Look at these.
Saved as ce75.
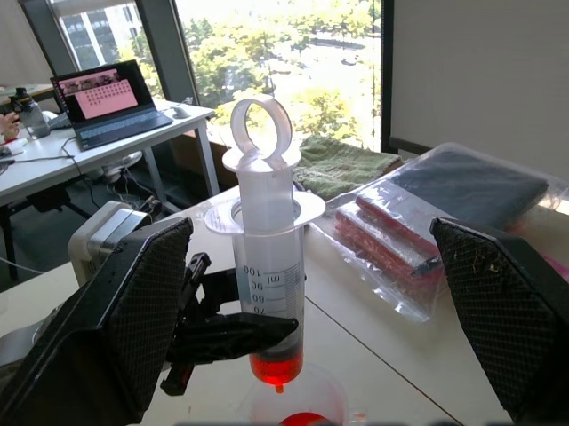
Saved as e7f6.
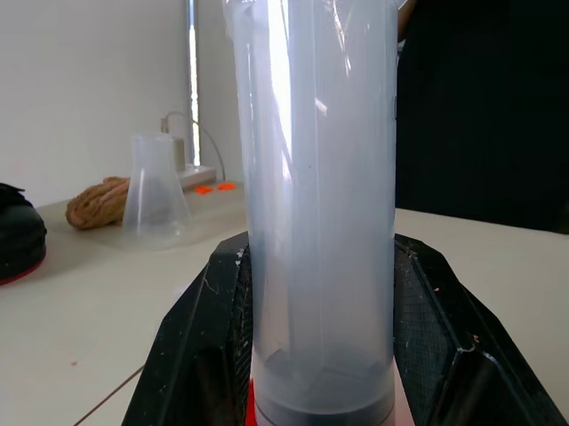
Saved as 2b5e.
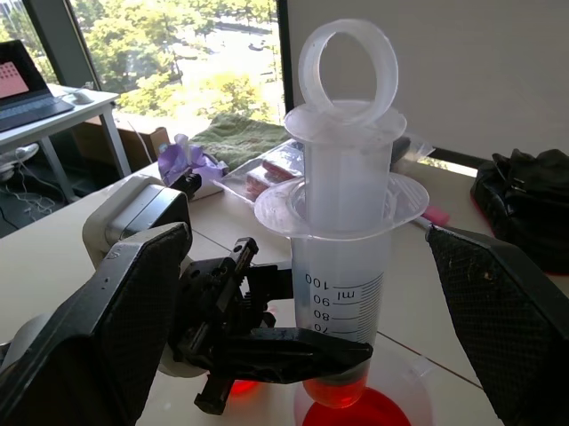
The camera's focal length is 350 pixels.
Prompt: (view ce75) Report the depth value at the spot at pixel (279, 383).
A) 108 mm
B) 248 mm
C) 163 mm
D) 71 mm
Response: B

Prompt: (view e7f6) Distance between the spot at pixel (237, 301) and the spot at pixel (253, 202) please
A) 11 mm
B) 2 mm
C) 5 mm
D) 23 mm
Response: D

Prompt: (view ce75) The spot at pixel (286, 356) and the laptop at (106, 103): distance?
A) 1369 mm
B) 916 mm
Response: A

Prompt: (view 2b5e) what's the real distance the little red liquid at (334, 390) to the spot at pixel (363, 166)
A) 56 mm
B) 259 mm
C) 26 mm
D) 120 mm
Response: D

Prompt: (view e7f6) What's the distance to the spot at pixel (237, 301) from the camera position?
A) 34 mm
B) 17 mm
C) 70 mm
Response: C

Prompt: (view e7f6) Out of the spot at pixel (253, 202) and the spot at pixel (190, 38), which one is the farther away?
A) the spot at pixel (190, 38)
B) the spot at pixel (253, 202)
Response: A

